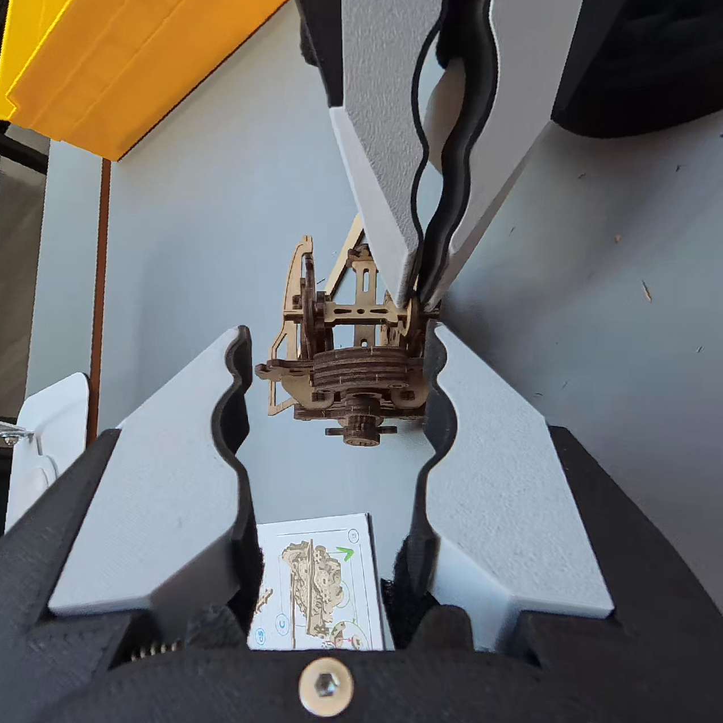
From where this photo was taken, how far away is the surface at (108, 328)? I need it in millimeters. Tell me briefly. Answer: From where the picture was taken, the surface at (108, 328) is about 402 mm away.
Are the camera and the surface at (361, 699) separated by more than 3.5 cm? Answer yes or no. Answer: yes
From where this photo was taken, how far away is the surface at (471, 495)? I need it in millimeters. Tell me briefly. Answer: From where the picture was taken, the surface at (471, 495) is about 78 mm away.
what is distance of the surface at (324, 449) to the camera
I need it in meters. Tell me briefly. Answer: The camera sees the surface at (324, 449) at a depth of 0.235 m.
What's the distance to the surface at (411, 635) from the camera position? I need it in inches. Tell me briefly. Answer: In this image, the depth of the surface at (411, 635) is roughly 7.4 in.
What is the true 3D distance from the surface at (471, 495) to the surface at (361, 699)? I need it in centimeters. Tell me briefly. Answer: Straight-line distance, the surface at (471, 495) to the surface at (361, 699): 3.7 cm.
